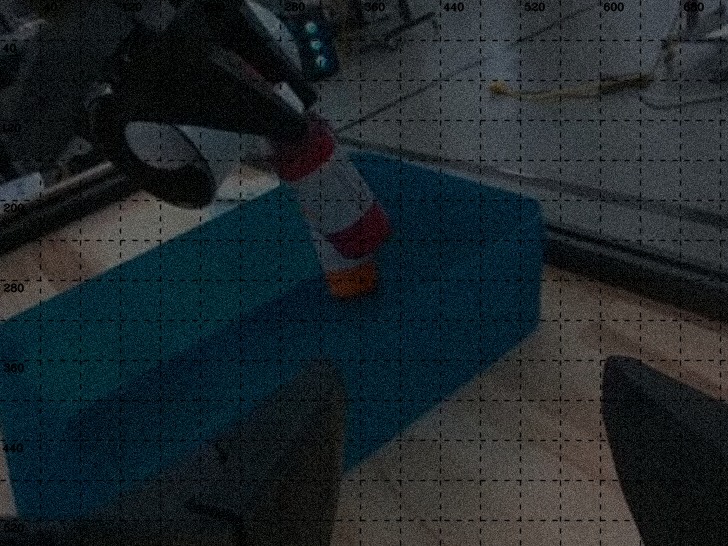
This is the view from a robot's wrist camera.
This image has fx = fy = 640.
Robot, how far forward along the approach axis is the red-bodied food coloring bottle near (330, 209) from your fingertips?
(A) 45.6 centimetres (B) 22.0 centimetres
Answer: B
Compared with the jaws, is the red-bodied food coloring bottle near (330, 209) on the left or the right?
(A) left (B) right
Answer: A
